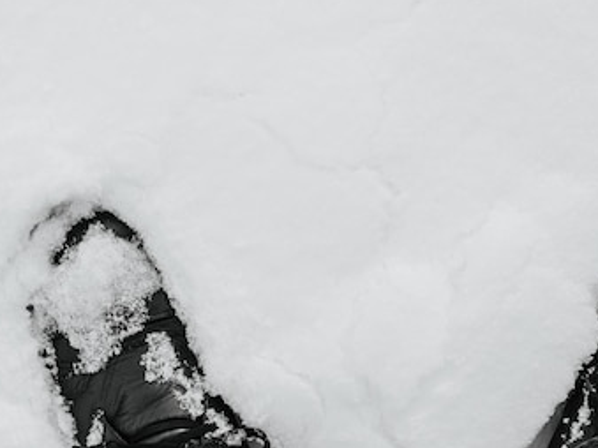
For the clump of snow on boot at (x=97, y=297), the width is 7.0cm.
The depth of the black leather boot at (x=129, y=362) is 84.1cm.
